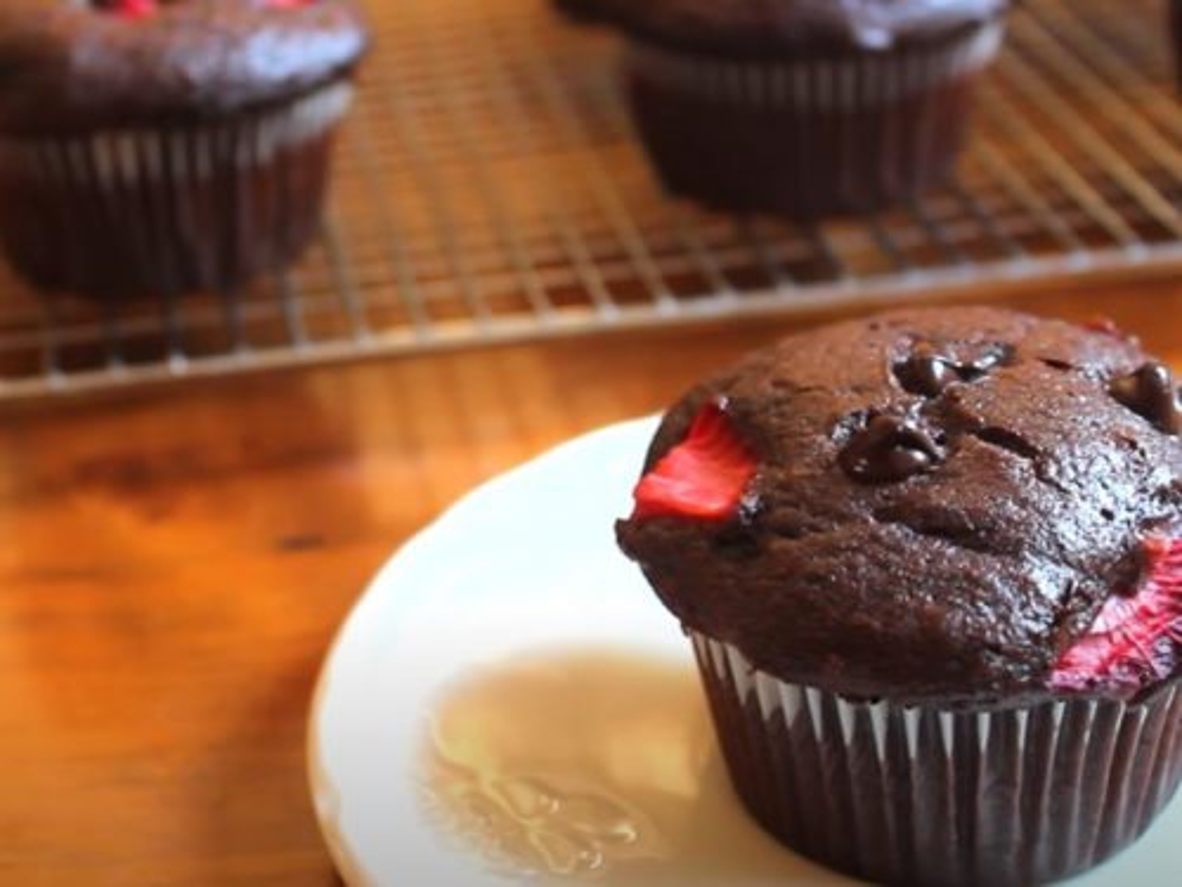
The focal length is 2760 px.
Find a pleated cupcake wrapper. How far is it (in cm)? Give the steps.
Pixel: (816, 74)
Edge pixels: (632, 74), (996, 55)
Apparent size = √((996 − 632)² + (74 − 55)²) = 364 px
Physical size ≈ 6.8 cm
Distance = focal length × physical size ÷ apparent size = 2760 × 6.8 ÷ 364 = 51.6 cm
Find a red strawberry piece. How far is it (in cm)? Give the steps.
Pixel: (698, 474)
Edge pixels: (634, 516), (738, 438)
Apparent size = √((738 − 634)² + (516 − 438)²) = 130 px
Physical size ≈ 1.7 cm
Distance = focal length × physical size ÷ apparent size = 2760 × 1.7 ÷ 130 = 36.1 cm
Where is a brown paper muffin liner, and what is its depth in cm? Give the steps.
Pixel: (807, 121)
Edge pixels: (641, 136), (968, 112)
Apparent size = √((968 − 641)² + (136 − 112)²) = 328 px
Physical size ≈ 6.2 cm
Distance = focal length × physical size ÷ apparent size = 2760 × 6.2 ÷ 328 = 52.2 cm
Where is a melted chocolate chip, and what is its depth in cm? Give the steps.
Pixel: (946, 370)
Edge pixels: (897, 377), (1010, 355)
Apparent size = √((1010 − 897)² + (377 − 355)²) = 115 px
Physical size ≈ 1.5 cm
Distance = focal length × physical size ÷ apparent size = 2760 × 1.5 ÷ 115 = 36.0 cm
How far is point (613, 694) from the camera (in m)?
0.384
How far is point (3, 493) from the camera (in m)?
0.461
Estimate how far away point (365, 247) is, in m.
0.538
